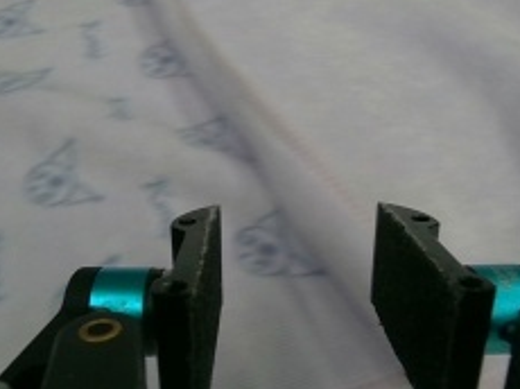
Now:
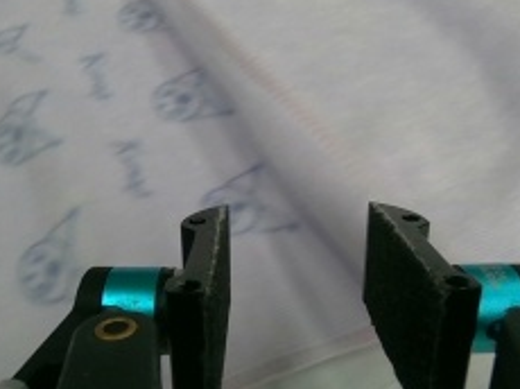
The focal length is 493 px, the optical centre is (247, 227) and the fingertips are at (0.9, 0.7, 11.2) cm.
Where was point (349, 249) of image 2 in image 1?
[363, 303]
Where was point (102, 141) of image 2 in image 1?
[128, 187]
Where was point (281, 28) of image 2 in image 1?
[301, 76]
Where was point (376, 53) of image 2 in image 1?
[395, 104]
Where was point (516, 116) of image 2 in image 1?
out of view
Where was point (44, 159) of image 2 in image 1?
[72, 203]
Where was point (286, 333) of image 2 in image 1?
[304, 382]
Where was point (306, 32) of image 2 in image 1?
[325, 82]
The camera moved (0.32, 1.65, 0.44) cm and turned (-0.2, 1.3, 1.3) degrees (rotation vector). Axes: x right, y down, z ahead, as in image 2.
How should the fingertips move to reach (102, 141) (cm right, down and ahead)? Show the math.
Same point in image 1: (128, 187)
Lens distortion: small
Without the rotation = (128, 187) rotated by (0.2, -1.3, -1.3) degrees = (115, 188)
Disparity in y = 188 - 141 = 47 px
Pixels from centre = 188 - 227 = -39 px
Depth = (focal length * move down - pixels from centre * move ahead) / disparity = (493 * 1.65 - (-39) * 0.44) / 47 = (813.45 - (-17.16)) / 47 = 830.61 / 47 = 17.7 cm
Right of the camera = (x - centre x) * depth / focal length = (102 - 247) * 17.7 / 493 = -5.2 cm
Down from the camera = (y - centre y) * depth / focal length = (141 - 227) * 17.7 / 493 = -3.1 cm
Offset = (right, down, depth) - fingertips = (-5.2, -3.1, 17.7) - (0.9, 0.7, 11.2) = (-6.1, -3.8, 6.5) cm
Would the fingertips close on that exact spot? no
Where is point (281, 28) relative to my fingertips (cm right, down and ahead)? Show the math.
Same point in image 1: (301, 76)
Lens distortion: small
Without the rotation = (301, 76) rotated by (0.2, -1.3, -1.3) degrees = (286, 73)
Disparity in y = 73 - 28 = 45 px
Pixels from centre = 73 - 227 = -154 px
Depth = (focal length * move down - pixels from centre * move ahead) / disparity = (493 * 1.65 - (-154) * 0.44) / 45 = (813.45 - (-67.76)) / 45 = 881.21 / 45 = 19.6 cm
Right of the camera = (x - centre x) * depth / focal length = (281 - 247) * 19.6 / 493 = 1.4 cm
Down from the camera = (y - centre y) * depth / focal length = (28 - 227) * 19.6 / 493 = -7.9 cm
Offset = (right, down, depth) - fingertips = (1.4, -7.9, 19.6) - (0.9, 0.7, 11.2) = (0.5, -8.6, 8.4) cm
Would the fingertips close on that exact spot? no
